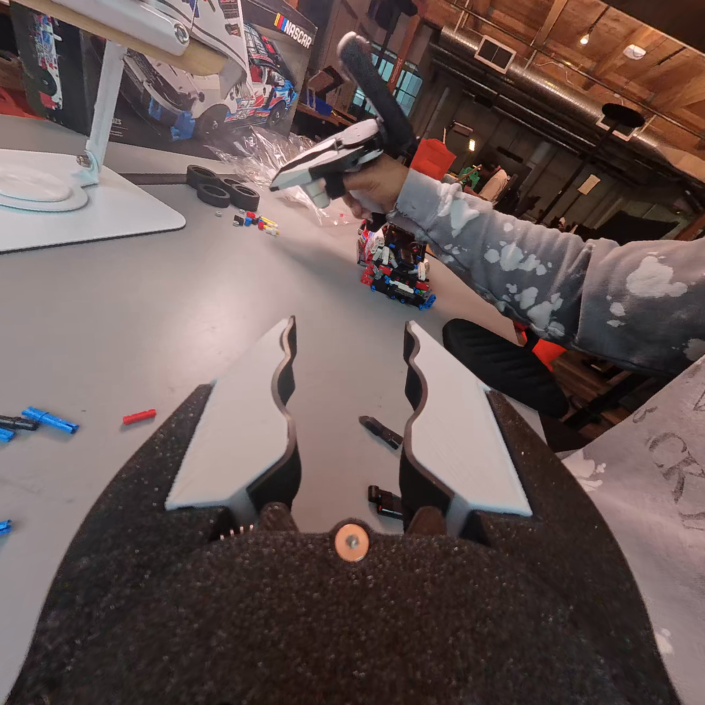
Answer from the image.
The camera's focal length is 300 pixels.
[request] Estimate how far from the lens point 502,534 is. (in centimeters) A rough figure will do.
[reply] Roughly 6 cm.
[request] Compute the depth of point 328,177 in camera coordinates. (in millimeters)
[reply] Roughly 374 mm.
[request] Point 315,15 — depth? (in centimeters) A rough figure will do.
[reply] Roughly 409 cm.
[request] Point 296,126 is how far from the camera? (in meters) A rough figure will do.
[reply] Roughly 3.24 m.
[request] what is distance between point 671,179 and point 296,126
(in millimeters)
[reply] Roughly 6028 mm.
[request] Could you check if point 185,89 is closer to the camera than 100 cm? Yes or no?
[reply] Yes.
